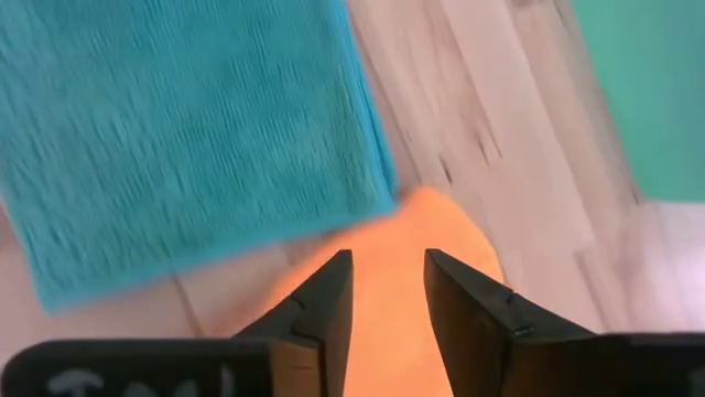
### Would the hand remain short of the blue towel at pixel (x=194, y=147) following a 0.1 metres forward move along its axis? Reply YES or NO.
NO

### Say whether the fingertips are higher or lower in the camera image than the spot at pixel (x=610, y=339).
The fingertips are higher in the camera image.

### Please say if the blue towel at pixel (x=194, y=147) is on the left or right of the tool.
My answer: left.

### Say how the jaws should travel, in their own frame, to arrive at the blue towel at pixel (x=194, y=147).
The gripper should go 0.077 metres left, 0.023 metres up and 0.053 metres forward.

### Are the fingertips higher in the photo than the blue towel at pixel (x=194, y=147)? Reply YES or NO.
NO.

